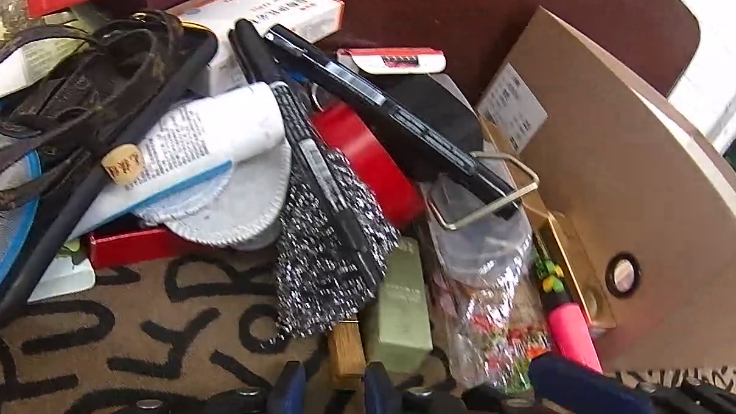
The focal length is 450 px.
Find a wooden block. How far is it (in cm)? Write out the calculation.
Pixel: (346, 349)
Opposite edges: (340, 323), (352, 390)
Apparent size = √((352 − 340)² + (390 − 323)²) = 68 px
Physical size ≈ 2.7 cm
Distance = focal length × physical size ÷ apparent size = 450 × 2.7 ÷ 68 = 17.9 cm
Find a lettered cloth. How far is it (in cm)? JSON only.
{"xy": [38, 387], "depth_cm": 12.2}
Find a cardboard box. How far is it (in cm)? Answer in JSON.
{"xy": [665, 215], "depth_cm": 19.2}
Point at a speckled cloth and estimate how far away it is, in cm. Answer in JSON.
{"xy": [324, 259], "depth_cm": 16.4}
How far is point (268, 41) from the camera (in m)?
0.191
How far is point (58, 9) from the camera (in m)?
0.168
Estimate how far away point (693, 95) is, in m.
0.440
